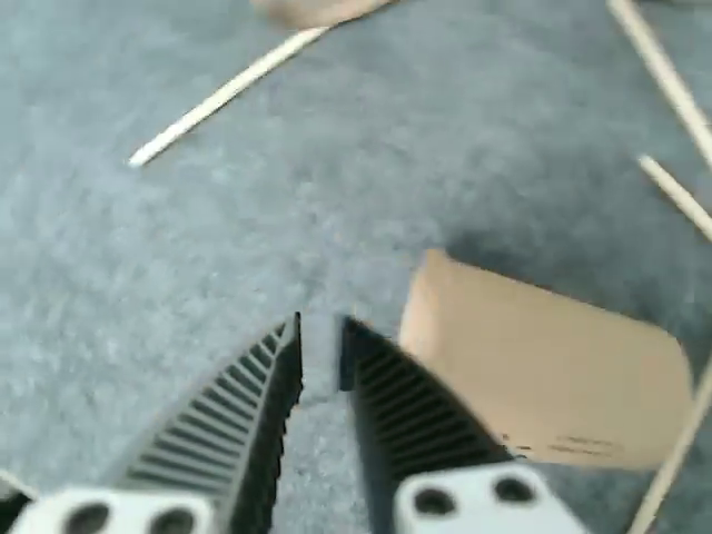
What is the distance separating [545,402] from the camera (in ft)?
0.494

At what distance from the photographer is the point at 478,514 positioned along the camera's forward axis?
7.0 cm

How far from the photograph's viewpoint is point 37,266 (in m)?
0.206

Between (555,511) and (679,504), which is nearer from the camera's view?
(555,511)

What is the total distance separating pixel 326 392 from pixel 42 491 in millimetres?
133

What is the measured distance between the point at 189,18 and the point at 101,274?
0.345 feet

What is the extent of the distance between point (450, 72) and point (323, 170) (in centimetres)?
6.0

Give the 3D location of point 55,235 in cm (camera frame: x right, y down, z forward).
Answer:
(-11.6, -1.1, 20.3)

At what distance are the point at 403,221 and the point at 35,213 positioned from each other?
14.6 centimetres

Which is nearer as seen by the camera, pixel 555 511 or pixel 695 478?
pixel 555 511

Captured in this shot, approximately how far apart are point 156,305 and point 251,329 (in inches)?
1.58

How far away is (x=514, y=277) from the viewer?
198mm

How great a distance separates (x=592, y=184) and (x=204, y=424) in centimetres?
16.6

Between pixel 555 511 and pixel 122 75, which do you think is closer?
pixel 555 511

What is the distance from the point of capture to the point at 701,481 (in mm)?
210

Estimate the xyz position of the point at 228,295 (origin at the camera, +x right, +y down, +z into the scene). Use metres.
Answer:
(-0.047, 0.014, 0.204)

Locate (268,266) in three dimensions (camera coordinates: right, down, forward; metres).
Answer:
(-0.030, 0.002, 0.202)

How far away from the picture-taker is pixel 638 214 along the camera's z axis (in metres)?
0.192

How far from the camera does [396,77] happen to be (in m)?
0.190

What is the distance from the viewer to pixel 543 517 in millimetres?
70

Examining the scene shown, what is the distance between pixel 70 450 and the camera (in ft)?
0.716
